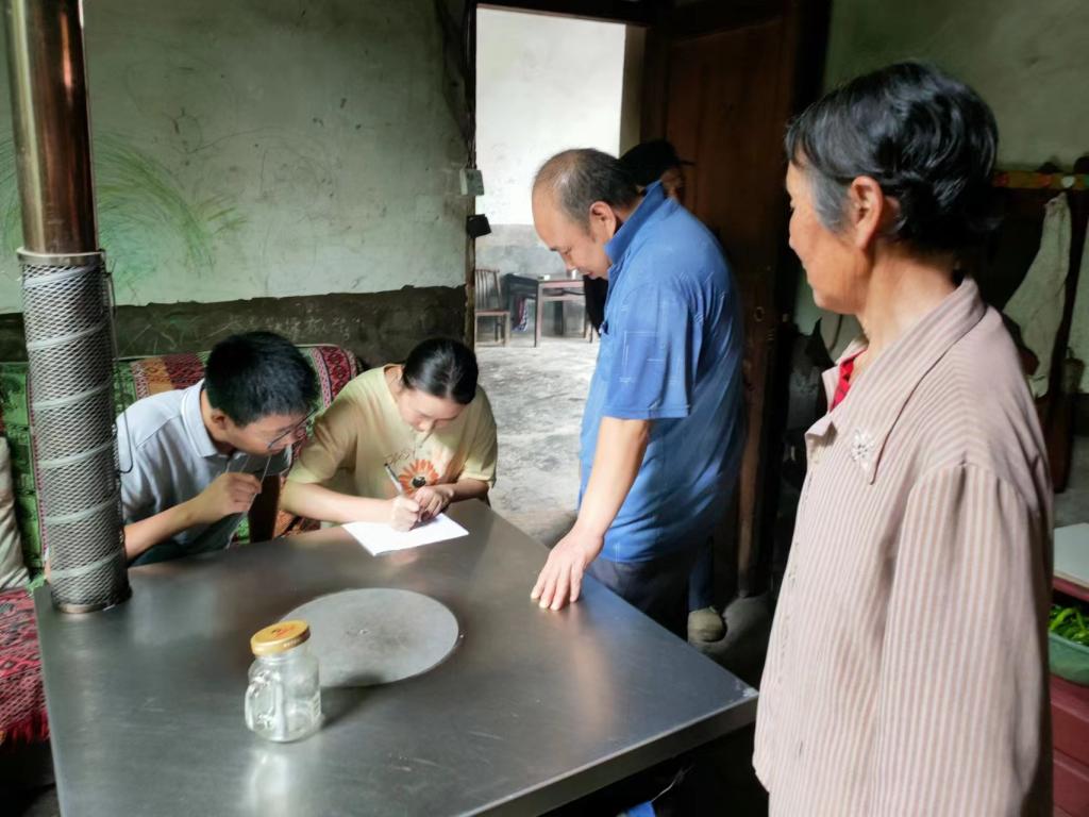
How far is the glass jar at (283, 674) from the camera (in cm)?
99.3
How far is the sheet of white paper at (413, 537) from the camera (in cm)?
164.1
